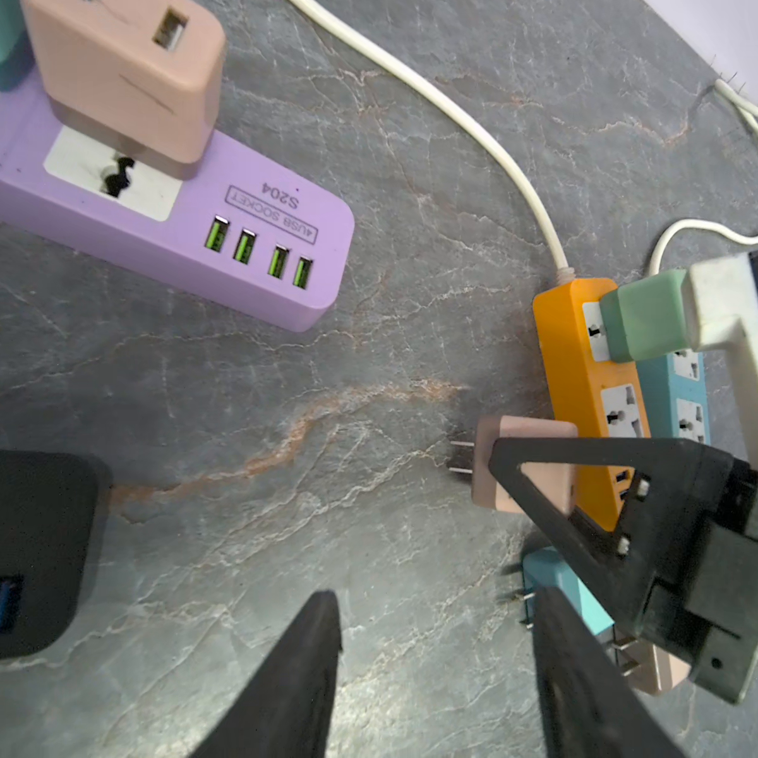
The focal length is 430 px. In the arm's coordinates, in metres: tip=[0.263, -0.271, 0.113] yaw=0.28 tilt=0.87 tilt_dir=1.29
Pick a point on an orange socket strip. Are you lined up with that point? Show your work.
Orange socket strip: pixel (591, 385)
Spot straight below the gripper: (292, 556)
Gap right in the image ≈ 0.155 m
Gap up in the image ≈ 0.078 m
Image right, in the arm's axes = (cos(yaw), sin(yaw)) = (cos(0.28), sin(0.28)) = (0.961, 0.276)
Image up, in the arm's axes = (-sin(yaw), cos(yaw)) = (-0.276, 0.961)
Move = gap right × image right + gap up × image up = 0.155 × (0.961, 0.276) + 0.078 × (-0.276, 0.961) = (0.127, 0.118) m
New position = tip + move = (0.263, -0.271) + (0.127, 0.118) = (0.390, -0.153) m
Length of the move = √(0.127² + 0.118²) = 0.173 m
Lined up (within 0.02 m)? 0.173 ≥ 0.02, so no
